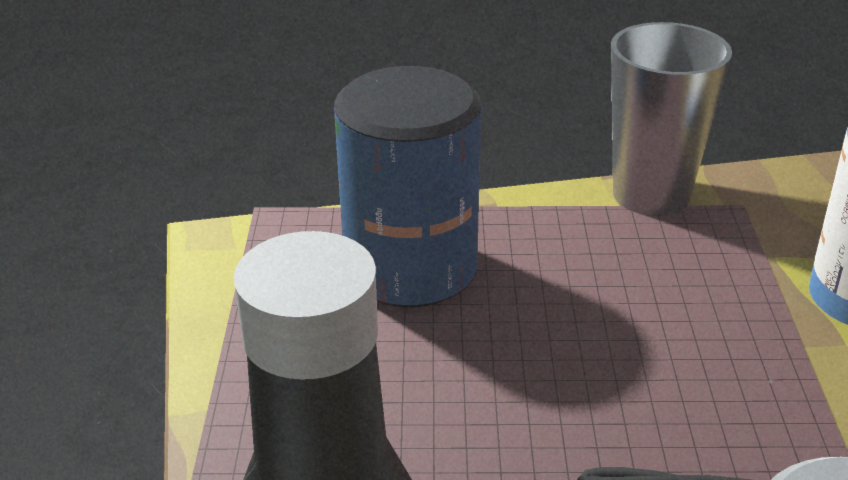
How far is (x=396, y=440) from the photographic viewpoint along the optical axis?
509 millimetres

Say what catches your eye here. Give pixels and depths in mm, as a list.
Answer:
- can (411,180): 537 mm

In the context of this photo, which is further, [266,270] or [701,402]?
[701,402]

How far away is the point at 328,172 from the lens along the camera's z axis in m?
2.066

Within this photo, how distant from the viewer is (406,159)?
530mm

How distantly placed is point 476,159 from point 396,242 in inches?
2.31

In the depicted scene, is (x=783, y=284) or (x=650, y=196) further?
(x=650, y=196)

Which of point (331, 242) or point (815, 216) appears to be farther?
point (815, 216)

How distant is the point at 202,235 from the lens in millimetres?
646

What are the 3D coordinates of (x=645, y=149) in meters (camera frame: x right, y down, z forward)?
(0.127, -0.052, 0.628)

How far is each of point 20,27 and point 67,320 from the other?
115.6 centimetres

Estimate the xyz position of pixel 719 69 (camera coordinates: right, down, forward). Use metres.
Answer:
(0.161, -0.093, 0.599)

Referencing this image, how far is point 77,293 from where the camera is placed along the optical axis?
1.774 meters

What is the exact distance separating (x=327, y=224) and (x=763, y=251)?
0.253 metres

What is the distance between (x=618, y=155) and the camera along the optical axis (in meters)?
0.648

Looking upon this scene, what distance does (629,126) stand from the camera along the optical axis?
626 millimetres

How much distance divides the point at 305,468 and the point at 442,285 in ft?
1.105

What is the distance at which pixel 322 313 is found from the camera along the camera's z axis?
0.222m
